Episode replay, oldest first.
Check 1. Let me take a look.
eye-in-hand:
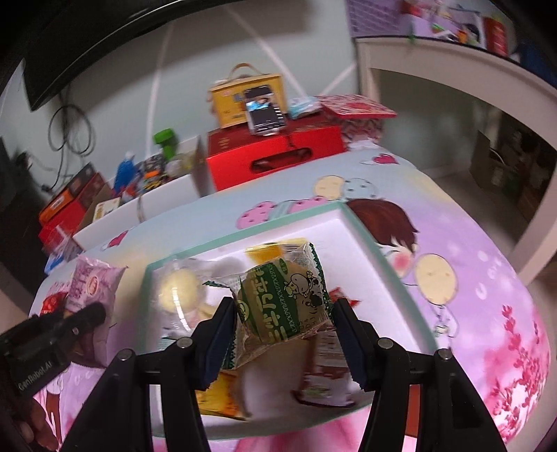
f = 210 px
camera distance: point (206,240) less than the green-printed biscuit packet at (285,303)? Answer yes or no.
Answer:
No.
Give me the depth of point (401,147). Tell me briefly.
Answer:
About 85.7 cm.
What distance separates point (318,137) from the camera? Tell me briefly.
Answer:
46.5 cm, roughly.
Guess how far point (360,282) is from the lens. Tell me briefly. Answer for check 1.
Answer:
Roughly 22.5 cm.
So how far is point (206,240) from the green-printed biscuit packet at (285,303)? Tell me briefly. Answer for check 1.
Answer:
Straight line: 24.2 cm.
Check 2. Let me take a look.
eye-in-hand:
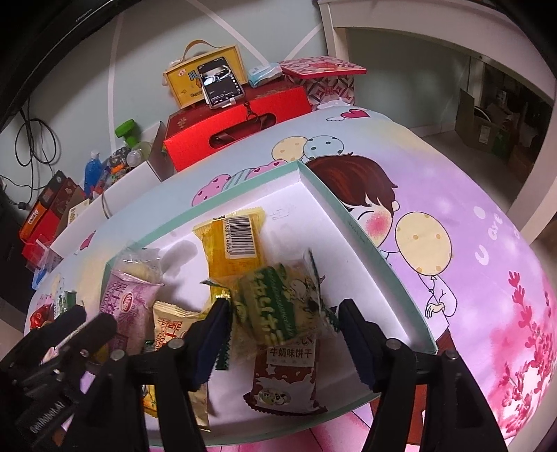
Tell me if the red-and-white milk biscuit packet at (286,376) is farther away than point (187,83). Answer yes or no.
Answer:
No.
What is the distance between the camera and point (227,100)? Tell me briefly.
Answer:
36.6 cm from the camera.
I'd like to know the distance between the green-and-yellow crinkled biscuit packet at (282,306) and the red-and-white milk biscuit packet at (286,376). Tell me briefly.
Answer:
5.0 cm
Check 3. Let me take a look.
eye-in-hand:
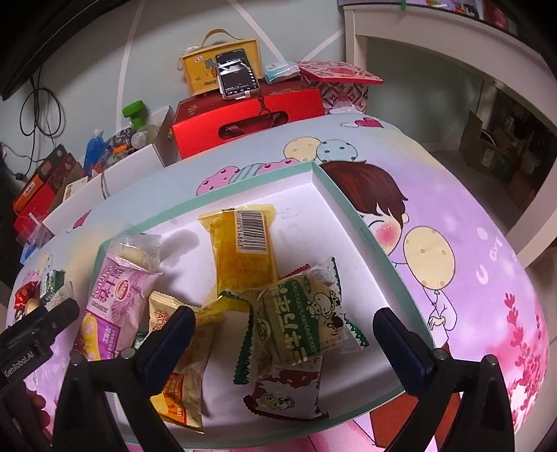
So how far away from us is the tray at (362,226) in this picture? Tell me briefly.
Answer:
17.4 cm or so.
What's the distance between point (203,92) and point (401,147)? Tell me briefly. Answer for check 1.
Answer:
Estimated: 90.4 cm.
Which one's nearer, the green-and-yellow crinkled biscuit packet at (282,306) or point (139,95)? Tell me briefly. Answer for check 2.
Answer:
The green-and-yellow crinkled biscuit packet at (282,306) is the nearer one.
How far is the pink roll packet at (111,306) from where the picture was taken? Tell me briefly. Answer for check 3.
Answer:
It's 12.0 cm away.
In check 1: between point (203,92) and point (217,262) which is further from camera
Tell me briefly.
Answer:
Point (203,92), I'd say.
